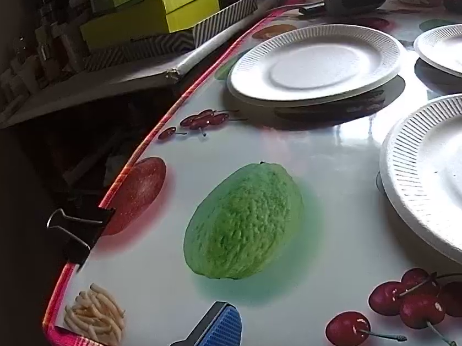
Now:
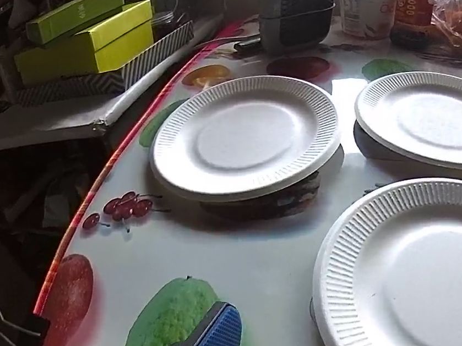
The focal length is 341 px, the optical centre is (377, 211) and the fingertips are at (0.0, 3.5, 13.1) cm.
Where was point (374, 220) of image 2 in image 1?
[435, 119]
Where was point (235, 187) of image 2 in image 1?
[308, 96]
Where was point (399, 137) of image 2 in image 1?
[457, 67]
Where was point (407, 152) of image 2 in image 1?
out of view
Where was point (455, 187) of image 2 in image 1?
out of view
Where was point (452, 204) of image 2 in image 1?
out of view
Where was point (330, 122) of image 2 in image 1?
[393, 55]
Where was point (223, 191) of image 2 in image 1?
[298, 98]
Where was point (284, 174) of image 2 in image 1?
[352, 87]
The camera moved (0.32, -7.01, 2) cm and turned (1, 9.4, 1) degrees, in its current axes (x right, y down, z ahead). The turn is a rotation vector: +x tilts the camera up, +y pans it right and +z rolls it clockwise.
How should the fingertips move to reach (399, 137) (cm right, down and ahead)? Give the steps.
Same point in image 1: (457, 67)
Lens distortion: too large to triangulate
Estimated depth ~ 29.7 cm
Right of the camera ~ 2.0 cm
Down from the camera ~ -6.6 cm
From the fingertips = (right, down, depth) - fingertips = (2.0, -6.6, 29.7) - (0.0, 3.5, 13.1) = (2.0, -10.1, 16.6) cm
Would closing now pinch that exact spot? no
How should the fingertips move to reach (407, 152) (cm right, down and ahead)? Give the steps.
Same point in image 1: out of view, so can't triangulate
Estimated depth ~ 26.9 cm
Right of the camera = (x - centre x) * depth / focal length = (407 - 377) * 26.9 / 341 = 2.4 cm
Down from the camera = (y - centre y) * depth / focal length = (152 - 211) * 26.9 / 341 = -4.7 cm
From the fingertips = (right, down, depth) - fingertips = (2.4, -4.7, 26.9) - (0.0, 3.5, 13.1) = (2.4, -8.2, 13.8) cm
Would closing now pinch that exact spot? no
